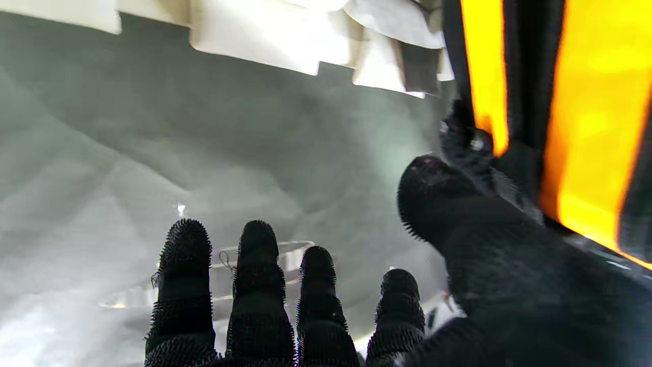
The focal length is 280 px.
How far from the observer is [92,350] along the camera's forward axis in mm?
555

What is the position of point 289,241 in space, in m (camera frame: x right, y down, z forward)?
(-0.081, 0.147, 0.740)

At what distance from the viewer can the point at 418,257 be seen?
1.107m

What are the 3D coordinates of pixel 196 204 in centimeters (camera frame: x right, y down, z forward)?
(-26.4, 3.9, 59.5)

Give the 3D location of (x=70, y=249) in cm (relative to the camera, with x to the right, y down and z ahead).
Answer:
(-44.3, 11.2, 48.9)

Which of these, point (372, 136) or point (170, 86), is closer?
point (170, 86)

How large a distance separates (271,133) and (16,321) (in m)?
0.584

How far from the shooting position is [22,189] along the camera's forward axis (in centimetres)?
43.3

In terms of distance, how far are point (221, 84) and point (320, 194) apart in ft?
1.218

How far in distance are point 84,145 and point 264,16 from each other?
444mm

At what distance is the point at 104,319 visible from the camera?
0.554m

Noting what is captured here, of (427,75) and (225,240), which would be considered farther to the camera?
(427,75)

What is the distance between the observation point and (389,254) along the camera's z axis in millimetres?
1002

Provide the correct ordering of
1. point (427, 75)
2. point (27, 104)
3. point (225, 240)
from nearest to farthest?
point (27, 104)
point (225, 240)
point (427, 75)

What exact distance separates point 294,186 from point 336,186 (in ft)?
0.471

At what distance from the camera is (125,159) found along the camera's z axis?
1.651 ft

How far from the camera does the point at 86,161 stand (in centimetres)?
47.1

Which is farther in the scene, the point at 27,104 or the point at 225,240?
the point at 225,240

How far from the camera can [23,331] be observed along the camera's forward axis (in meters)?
0.481

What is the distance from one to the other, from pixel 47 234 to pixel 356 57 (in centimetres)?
77.7

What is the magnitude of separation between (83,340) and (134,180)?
1.113 feet

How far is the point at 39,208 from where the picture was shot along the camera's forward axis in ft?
1.477

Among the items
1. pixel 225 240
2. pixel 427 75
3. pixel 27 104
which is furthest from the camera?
pixel 427 75
